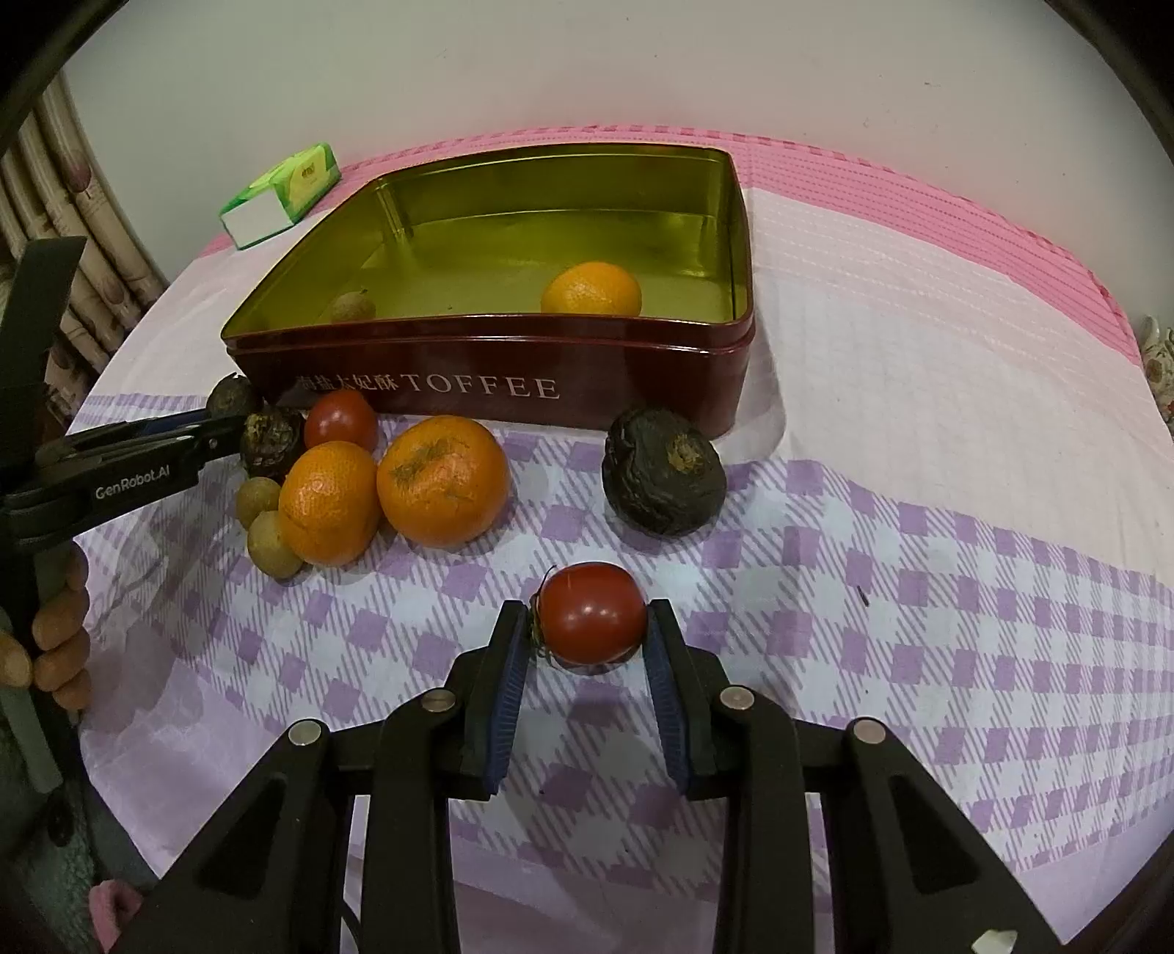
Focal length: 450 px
- Taking the red tomato at (593, 614) as the reference point, is the dark round fruit at (234, 395) to the right or to the left in the picture?
- Left
- right or left: where does the red tomato at (593, 614) have to go to get to the green tissue box at (271, 203)?
- Left
- Looking at the dark round fruit at (234, 395), would the green tissue box at (271, 203) have to come closer to the camera or go farther from it to end up there?
- Closer
- Compared to the green tissue box at (271, 203), is the dark round fruit at (234, 395) down or up on screen?
- Down
- Judging by depth from the camera, is the red tomato at (593, 614) closer or farther than the dark round fruit at (234, 395)?
- Closer
- To reach the green tissue box at (271, 203) in this image, which way should the red tomato at (593, 614) go vertically?
- Up
- At a 0.016 m opening, is the red tomato at (593, 614) narrow enough for the gripper fingers?
- No
